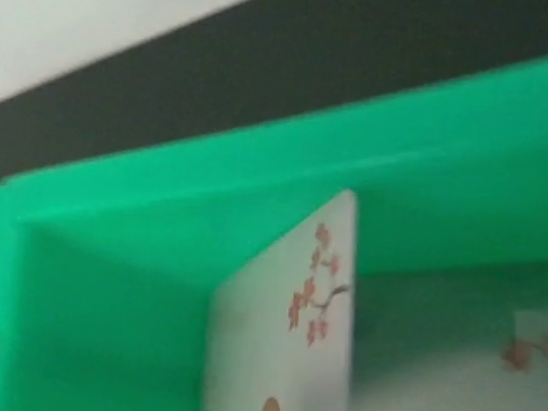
What is the distance between the camera and the point at <280, 142>?

4.0 inches

Which is further into the scene, the point at <103, 364> or the point at <178, 89>?

the point at <178, 89>

camera to the point at <448, 331> distance pls

5.1 inches

hey which is further back, the point at <169, 394> or the point at <9, 159>

the point at <9, 159>

How far is the point at <398, 120> from where the picture was taken?

3.6 inches

